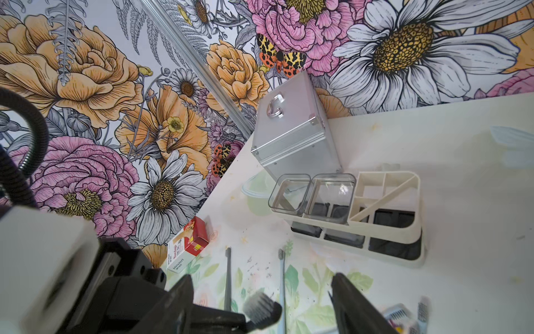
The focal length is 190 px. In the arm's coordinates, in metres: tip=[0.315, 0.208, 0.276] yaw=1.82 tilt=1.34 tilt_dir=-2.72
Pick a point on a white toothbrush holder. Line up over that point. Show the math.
White toothbrush holder: pixel (387, 231)
Going straight down, the gripper lands: below the image
Gap right in the image ≈ 0.065 m
Gap up in the image ≈ 0.090 m
Image right, in the arm's axes = (cos(yaw), sin(yaw)) = (cos(1.82), sin(1.82)) = (-0.247, 0.969)
Image up, in the arm's axes = (-sin(yaw), cos(yaw)) = (-0.969, -0.247)
Move = gap right × image right + gap up × image up = 0.065 × (-0.247, 0.969) + 0.090 × (-0.969, -0.247) = (-0.103, 0.041) m
Goal = tip + move = (0.315, 0.208) + (-0.103, 0.041) = (0.212, 0.249) m
Length of the move = √((-0.103)² + 0.041²) = 0.111 m
Lined up already (within 0.02 m)? 0.111 ≥ 0.02, so no
